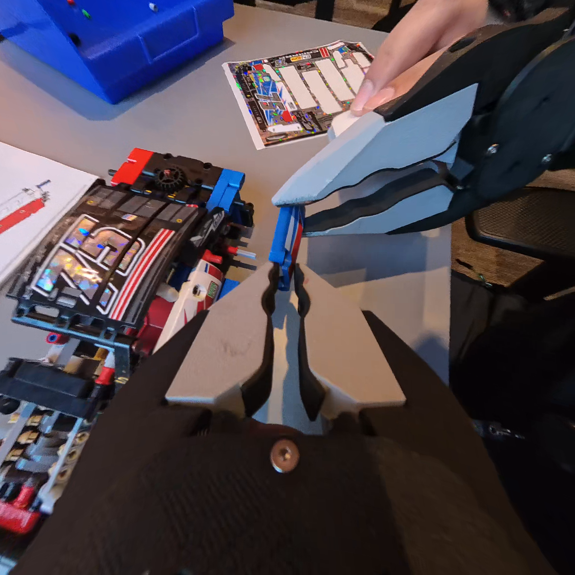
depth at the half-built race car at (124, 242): 132 mm
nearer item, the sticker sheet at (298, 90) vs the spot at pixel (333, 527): the spot at pixel (333, 527)
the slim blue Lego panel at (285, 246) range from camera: 129 mm
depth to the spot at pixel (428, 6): 115 mm
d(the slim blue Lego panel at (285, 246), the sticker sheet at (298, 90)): 280 mm
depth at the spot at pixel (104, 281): 122 mm
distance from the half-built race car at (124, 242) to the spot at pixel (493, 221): 339 mm
